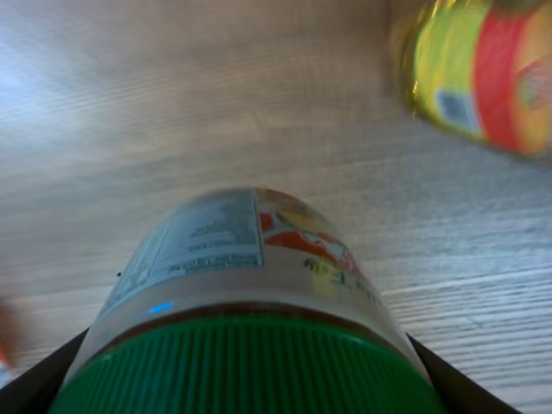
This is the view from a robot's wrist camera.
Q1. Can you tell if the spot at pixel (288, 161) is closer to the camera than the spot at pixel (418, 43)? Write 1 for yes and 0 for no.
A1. 0

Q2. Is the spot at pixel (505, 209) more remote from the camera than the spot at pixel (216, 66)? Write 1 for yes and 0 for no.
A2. 1

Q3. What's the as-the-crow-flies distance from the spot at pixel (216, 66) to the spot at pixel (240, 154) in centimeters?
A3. Approx. 5.1 cm

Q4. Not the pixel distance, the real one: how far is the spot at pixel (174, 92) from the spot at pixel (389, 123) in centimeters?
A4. Approx. 12.3 cm

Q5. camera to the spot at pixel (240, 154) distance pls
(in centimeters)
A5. Approx. 22.2 cm

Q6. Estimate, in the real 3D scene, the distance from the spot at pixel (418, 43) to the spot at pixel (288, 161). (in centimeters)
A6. Approx. 9.0 cm

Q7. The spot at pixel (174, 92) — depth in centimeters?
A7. Approx. 20.7 cm

